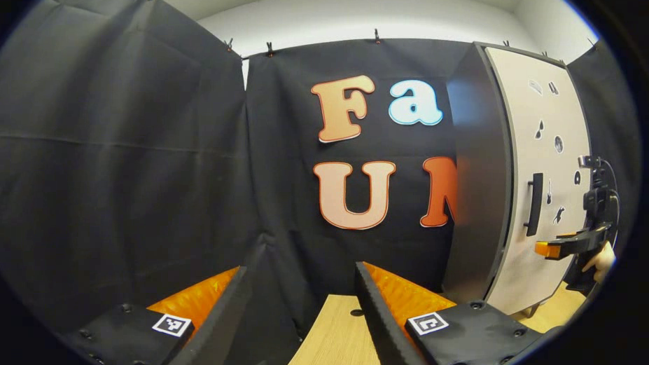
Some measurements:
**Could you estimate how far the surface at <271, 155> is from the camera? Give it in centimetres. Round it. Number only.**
101

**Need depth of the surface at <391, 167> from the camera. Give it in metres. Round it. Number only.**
0.90

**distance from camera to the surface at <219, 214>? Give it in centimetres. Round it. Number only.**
74

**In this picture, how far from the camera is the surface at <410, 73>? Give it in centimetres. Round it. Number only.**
88

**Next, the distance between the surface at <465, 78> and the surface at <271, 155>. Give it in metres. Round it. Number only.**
0.87

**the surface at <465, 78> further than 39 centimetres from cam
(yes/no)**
yes

